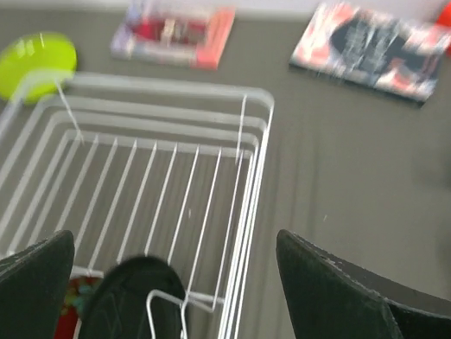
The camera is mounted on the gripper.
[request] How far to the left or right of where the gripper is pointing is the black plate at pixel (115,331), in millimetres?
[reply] left: 54 mm
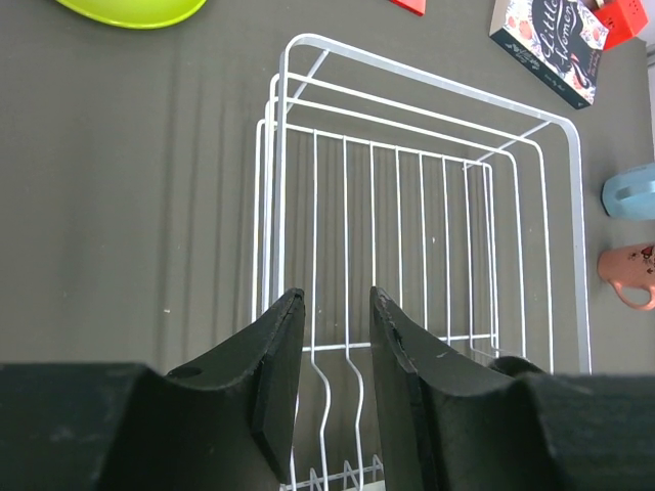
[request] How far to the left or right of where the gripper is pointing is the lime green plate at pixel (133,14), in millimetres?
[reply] left: 156 mm
